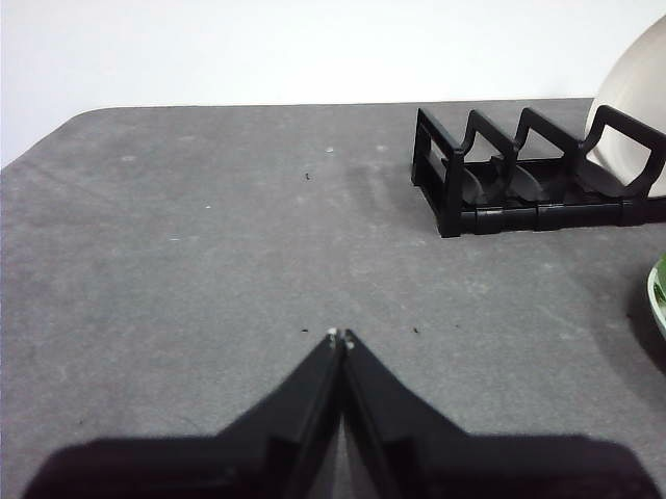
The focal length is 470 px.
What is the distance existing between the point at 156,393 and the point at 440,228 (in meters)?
0.263

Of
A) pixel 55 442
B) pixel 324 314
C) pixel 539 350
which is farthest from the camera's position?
pixel 324 314

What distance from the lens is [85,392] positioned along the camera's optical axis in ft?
0.888

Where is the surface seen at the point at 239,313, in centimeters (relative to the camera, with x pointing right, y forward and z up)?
(-7.0, 32.8, -4.4)

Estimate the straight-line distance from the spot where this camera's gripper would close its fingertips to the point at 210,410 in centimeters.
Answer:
15.9

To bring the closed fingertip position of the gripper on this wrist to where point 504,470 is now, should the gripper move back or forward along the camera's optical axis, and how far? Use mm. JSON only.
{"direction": "back", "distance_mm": 80}

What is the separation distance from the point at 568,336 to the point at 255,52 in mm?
604

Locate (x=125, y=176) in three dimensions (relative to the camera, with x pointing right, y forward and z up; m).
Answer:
(-0.236, 0.520, 0.081)

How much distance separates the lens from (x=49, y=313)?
1.075 feet

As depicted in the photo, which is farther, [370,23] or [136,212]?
[370,23]

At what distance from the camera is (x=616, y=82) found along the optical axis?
1.594 ft

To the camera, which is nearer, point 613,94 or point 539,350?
point 539,350

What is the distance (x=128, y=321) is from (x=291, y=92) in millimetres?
527

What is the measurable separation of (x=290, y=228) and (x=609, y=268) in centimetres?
26.4

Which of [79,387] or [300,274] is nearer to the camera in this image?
[79,387]

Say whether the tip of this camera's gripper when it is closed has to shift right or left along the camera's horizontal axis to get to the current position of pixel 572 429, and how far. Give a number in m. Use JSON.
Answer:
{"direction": "right", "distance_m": 0.122}

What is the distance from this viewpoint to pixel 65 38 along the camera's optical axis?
674 millimetres

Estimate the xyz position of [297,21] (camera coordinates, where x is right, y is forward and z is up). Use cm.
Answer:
(-6.4, 69.6, 33.6)

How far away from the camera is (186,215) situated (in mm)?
447

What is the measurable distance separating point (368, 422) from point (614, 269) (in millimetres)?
354

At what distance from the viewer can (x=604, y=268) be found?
1.218 feet

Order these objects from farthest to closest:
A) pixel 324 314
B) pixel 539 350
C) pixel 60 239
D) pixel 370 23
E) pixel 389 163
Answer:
pixel 370 23 > pixel 389 163 > pixel 60 239 > pixel 324 314 > pixel 539 350

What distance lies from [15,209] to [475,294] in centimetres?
43.3

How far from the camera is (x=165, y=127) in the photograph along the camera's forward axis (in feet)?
2.163

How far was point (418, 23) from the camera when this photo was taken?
713 mm

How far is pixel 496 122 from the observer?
691 millimetres

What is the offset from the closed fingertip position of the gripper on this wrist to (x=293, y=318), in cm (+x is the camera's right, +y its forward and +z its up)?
(-3.2, 19.2, -2.0)
